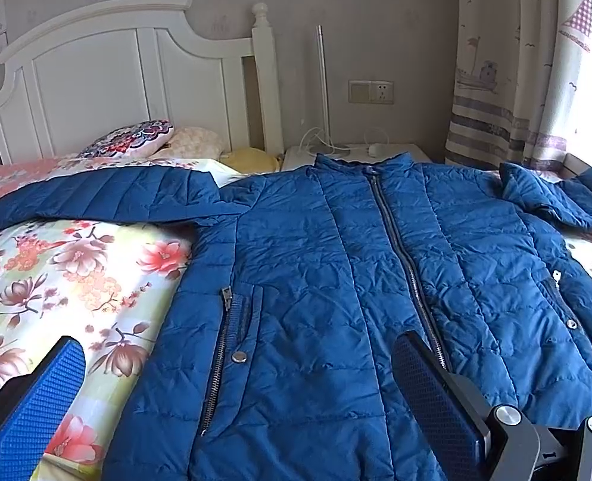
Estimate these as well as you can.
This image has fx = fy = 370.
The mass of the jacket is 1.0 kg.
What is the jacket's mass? The jacket's mass is 1.0 kg.
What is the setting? It is a bedroom, with a bed covered in floral fabric.
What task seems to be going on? The gripper seems to be handling or folding a blue quilted jacket that is laid out flat.
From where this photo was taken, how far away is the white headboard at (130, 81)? Approximately 125.5 cm.
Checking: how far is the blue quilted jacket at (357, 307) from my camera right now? The camera is 35.0 cm from the blue quilted jacket at (357, 307).
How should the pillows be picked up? Grip gently by an edge or corner.
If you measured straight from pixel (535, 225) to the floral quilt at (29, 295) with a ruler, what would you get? Somewhere around 66.7 cm.
